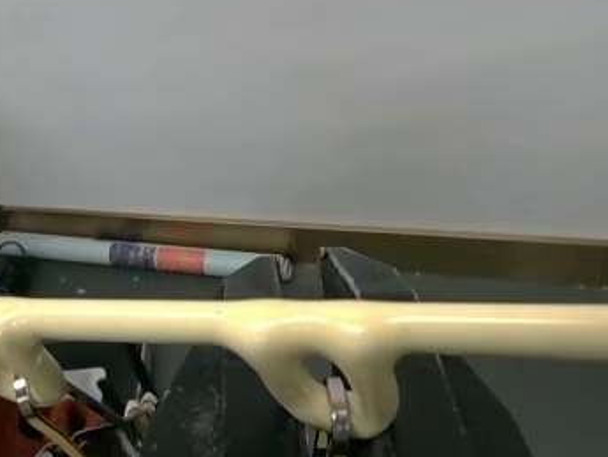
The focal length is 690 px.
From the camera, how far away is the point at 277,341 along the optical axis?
0.07 metres

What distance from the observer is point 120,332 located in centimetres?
6.9

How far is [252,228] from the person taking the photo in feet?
3.74

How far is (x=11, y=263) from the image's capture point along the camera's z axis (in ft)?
4.28

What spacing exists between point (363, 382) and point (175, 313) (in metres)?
0.02

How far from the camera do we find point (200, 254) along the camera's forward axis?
116.2cm

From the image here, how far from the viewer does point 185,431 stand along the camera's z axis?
0.07 meters

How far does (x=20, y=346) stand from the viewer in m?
0.07

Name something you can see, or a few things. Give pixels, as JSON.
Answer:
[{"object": "bar", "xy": [522, 327]}]

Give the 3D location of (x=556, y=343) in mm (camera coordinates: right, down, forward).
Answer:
(23, 10, 65)

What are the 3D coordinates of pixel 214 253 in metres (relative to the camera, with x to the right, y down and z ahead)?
(-0.153, 0.042, 1.160)

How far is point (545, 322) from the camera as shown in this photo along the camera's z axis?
0.214ft
